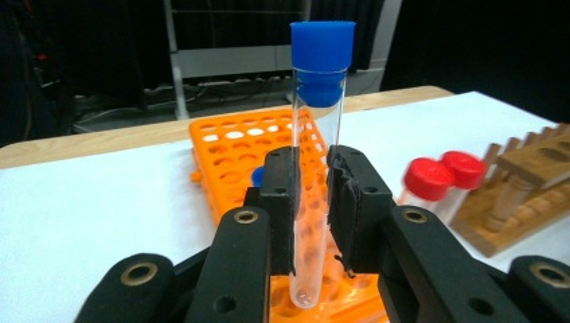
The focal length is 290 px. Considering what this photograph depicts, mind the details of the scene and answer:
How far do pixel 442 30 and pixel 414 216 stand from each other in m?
1.412

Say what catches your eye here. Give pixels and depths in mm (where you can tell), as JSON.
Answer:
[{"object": "orange rack", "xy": [256, 144], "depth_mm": 285}, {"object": "clear blue-capped tube", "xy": [320, 135]}]

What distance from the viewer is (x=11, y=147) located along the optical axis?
36.7 cm

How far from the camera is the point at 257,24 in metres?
1.952

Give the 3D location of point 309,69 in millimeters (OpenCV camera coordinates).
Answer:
(6, -21, 66)

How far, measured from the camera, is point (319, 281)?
0.335 ft

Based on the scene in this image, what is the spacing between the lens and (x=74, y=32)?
1464 mm

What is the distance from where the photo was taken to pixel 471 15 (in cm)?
108.3

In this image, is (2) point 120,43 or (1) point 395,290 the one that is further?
(2) point 120,43

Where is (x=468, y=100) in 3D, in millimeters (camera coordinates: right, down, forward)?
(355, -120, 561)

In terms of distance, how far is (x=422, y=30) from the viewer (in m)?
1.294

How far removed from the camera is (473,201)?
28.6cm

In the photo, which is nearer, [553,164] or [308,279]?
[308,279]

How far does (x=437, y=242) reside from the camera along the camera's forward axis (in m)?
0.061

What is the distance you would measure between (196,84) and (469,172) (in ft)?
7.140

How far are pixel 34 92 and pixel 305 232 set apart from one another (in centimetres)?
145.5

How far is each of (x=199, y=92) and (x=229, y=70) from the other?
39.8cm
